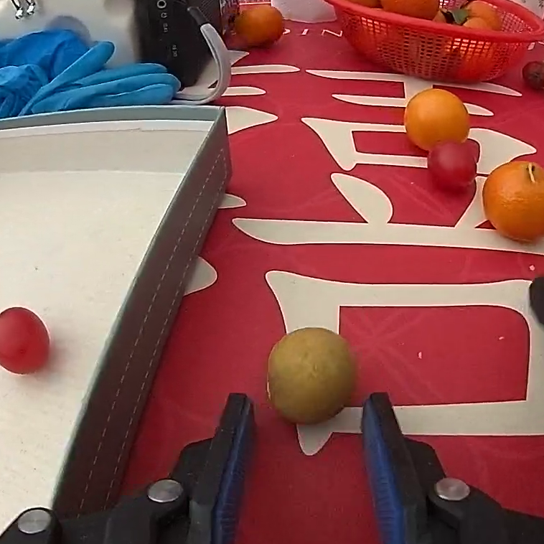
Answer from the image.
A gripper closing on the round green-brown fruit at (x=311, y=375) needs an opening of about 2.5 centimeters.
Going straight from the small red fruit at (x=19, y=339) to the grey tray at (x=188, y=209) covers 7.2 centimeters.
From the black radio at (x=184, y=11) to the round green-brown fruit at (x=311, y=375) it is 23.1 centimeters.
